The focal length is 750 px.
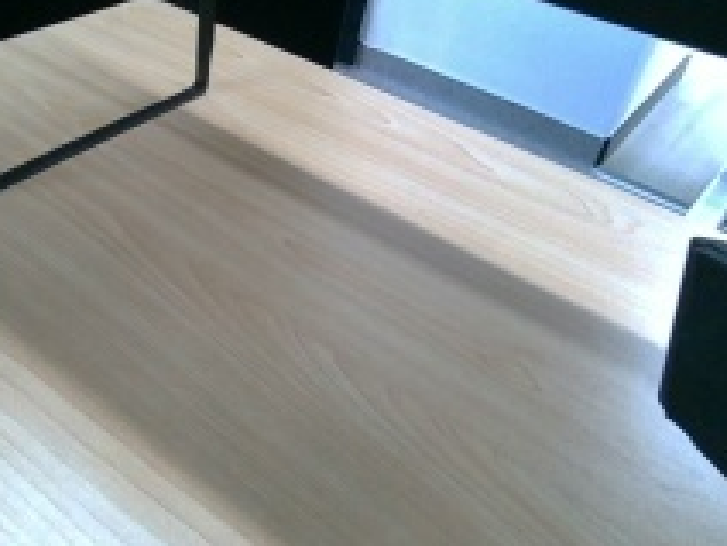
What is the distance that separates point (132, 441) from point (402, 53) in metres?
1.81

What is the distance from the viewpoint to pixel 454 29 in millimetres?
1874

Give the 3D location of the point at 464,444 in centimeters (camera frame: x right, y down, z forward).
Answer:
(4.2, 7.4, 33.9)

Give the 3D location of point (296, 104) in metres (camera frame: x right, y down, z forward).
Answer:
(-0.052, -0.127, 0.554)

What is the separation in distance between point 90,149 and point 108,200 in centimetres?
6.0

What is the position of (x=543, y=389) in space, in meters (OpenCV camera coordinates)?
(0.083, 0.055, 0.375)

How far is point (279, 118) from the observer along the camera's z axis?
21.02 inches

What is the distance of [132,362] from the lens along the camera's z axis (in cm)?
33.5

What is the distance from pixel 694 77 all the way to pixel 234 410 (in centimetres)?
244.0

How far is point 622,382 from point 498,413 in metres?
0.07

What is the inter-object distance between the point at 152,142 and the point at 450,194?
200mm

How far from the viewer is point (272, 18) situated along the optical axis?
1.55 meters

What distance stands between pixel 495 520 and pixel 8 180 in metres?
0.32

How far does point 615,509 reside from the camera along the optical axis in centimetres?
33.0

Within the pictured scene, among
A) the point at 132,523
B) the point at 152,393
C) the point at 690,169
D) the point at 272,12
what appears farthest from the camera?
the point at 690,169

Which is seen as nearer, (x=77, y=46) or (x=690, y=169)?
(x=77, y=46)

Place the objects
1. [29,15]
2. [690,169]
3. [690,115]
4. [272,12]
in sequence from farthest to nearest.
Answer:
[690,115] → [690,169] → [272,12] → [29,15]

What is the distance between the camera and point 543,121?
1.86 meters

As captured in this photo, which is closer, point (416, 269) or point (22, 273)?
point (22, 273)

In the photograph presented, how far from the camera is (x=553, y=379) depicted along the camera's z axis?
381mm

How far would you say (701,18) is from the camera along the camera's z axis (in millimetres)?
178

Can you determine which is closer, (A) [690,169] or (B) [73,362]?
(B) [73,362]

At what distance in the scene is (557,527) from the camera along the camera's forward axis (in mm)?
317
